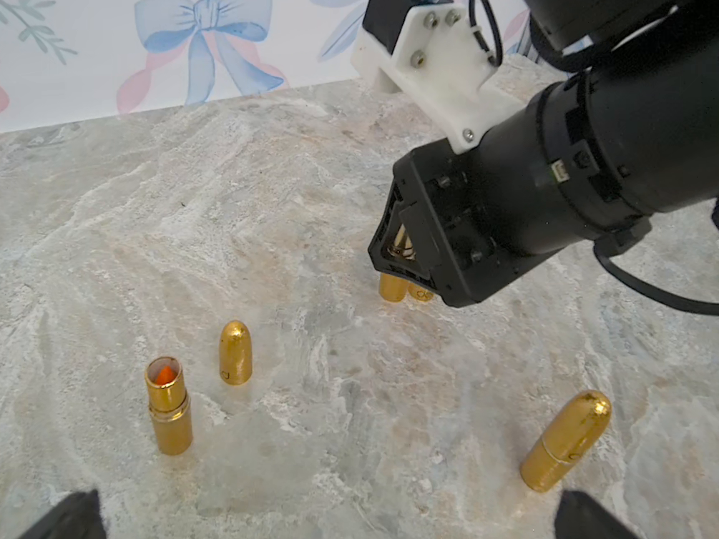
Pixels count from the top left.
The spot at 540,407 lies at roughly 32 cm from the camera.
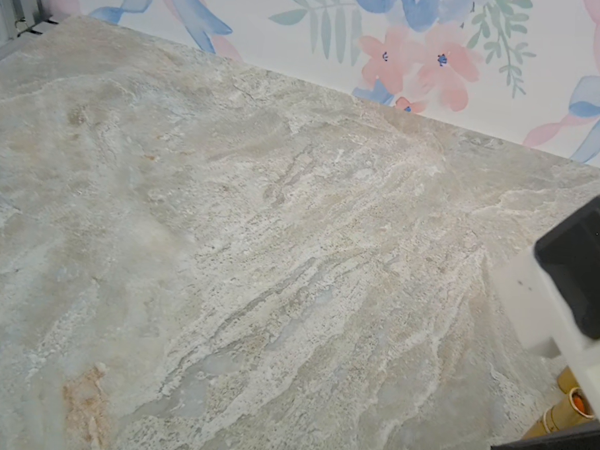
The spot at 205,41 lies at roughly 57 cm from the camera.
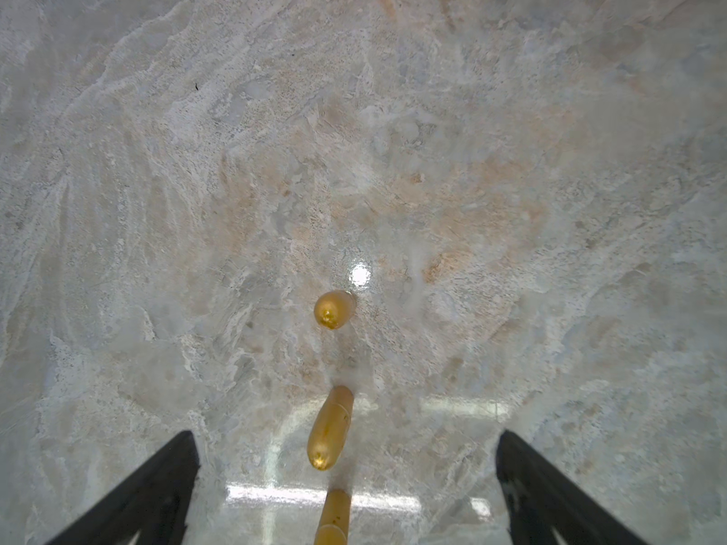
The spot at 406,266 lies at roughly 22 cm from the camera.
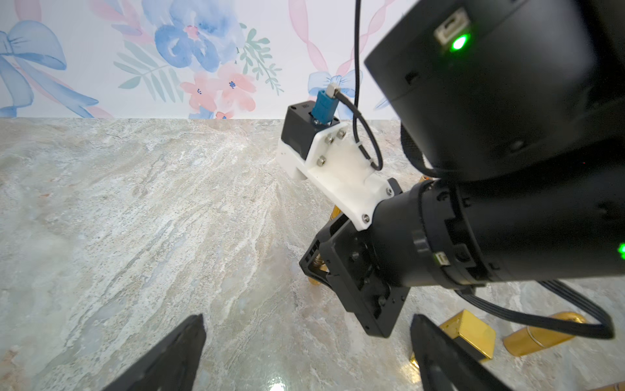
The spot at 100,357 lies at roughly 17 cm from the camera.
